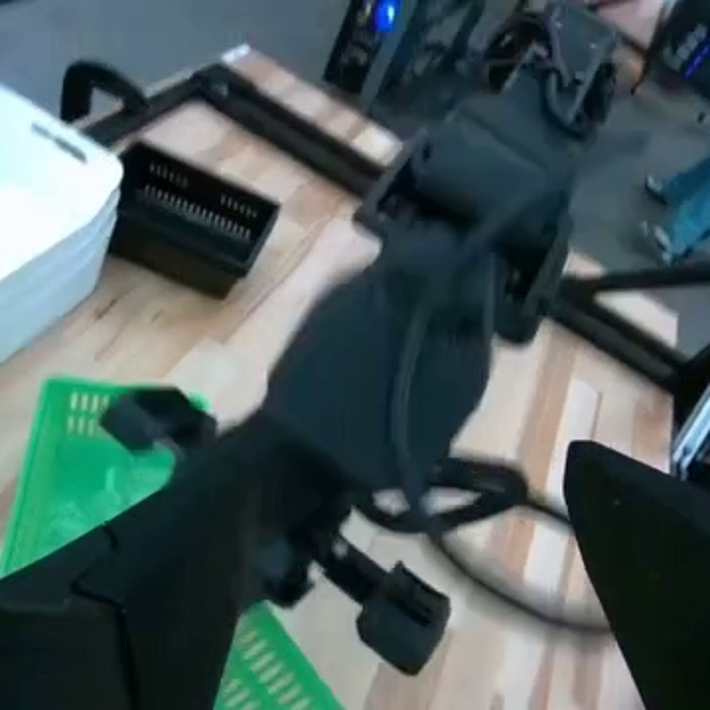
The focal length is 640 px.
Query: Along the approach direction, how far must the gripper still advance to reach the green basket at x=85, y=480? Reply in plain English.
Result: 0.295 m forward.
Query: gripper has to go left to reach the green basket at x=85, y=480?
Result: Yes
